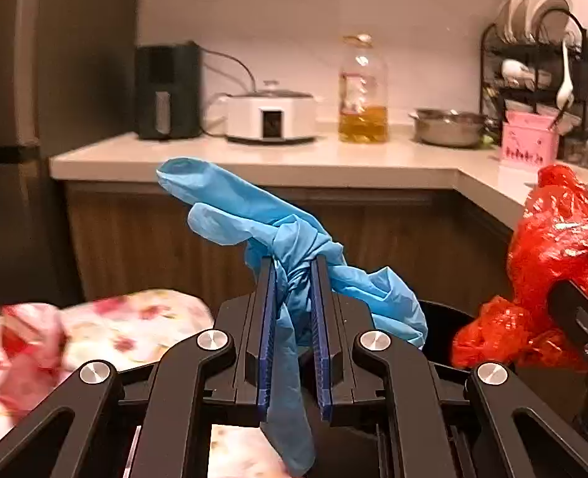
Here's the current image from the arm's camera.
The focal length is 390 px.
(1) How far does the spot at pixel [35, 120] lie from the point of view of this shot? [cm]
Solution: 71.2 centimeters
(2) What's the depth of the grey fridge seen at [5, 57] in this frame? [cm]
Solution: 58.6 centimeters
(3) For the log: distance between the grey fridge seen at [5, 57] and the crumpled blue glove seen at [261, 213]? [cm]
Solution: 85.5 centimeters
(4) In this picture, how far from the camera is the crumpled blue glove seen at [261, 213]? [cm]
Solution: 13.3 centimeters
